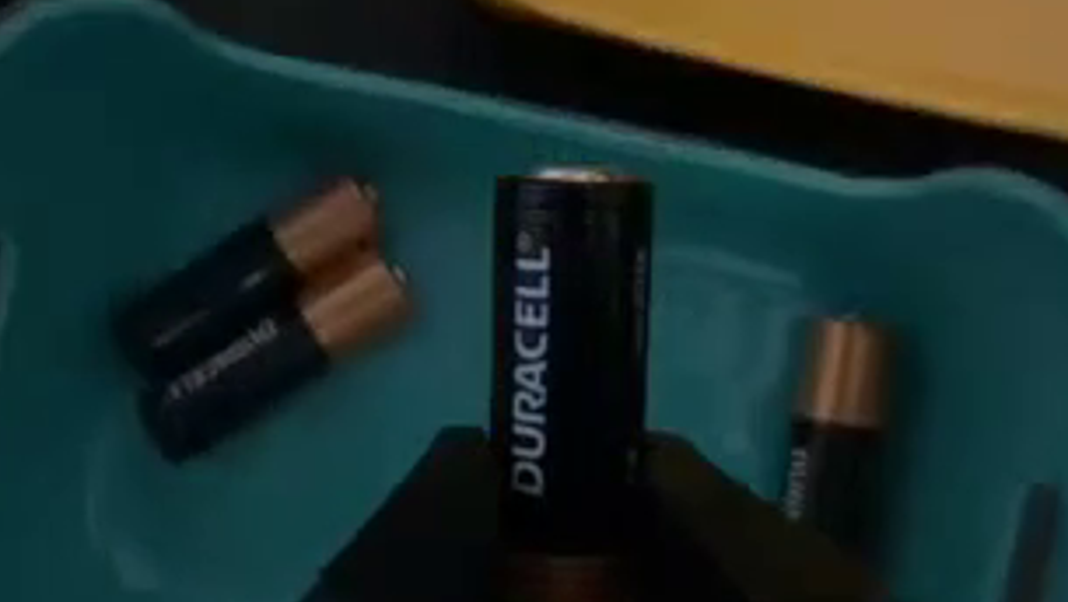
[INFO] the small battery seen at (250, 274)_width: 1.5 centimetres
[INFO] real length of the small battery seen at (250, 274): 4.9 centimetres
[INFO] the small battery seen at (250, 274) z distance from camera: 18.7 centimetres
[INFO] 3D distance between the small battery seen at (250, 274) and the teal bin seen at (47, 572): 5.9 centimetres
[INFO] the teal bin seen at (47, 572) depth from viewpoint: 18.6 centimetres
